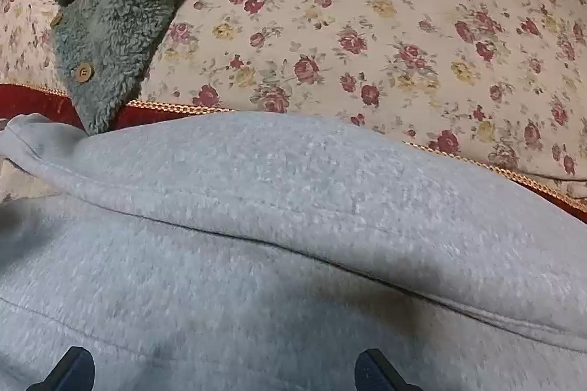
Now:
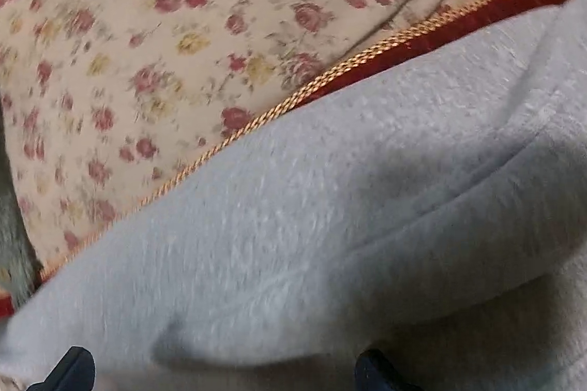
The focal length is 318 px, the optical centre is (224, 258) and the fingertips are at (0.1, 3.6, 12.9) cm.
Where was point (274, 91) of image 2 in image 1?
[483, 152]
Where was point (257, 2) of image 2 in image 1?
[515, 96]
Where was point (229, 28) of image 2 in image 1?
[491, 91]
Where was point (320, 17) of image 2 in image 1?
[535, 142]
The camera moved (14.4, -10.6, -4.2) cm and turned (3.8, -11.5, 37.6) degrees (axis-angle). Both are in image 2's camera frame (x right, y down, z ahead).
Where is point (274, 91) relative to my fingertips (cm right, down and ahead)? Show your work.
In image 1: (483, 152)
Lens distortion: too large to triangulate
Depth by eye ≈ 23.5 cm
Right of the camera ≈ 4.2 cm
Down from the camera ≈ -13.8 cm
Offset = (right, down, depth) - fingertips = (4.2, -13.8, 23.5) - (0.1, 3.6, 12.9) = (4.1, -17.4, 10.6) cm
Would the fingertips close on that exact spot? no
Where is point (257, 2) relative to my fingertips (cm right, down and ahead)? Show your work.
In image 1: (515, 96)
Lens distortion: too large to triangulate
Depth by eye ≈ 19.8 cm
Right of the camera ≈ 2.7 cm
Down from the camera ≈ -21.1 cm
Offset = (right, down, depth) - fingertips = (2.7, -21.1, 19.8) - (0.1, 3.6, 12.9) = (2.6, -24.7, 6.9) cm
Would the fingertips close on that exact spot? no
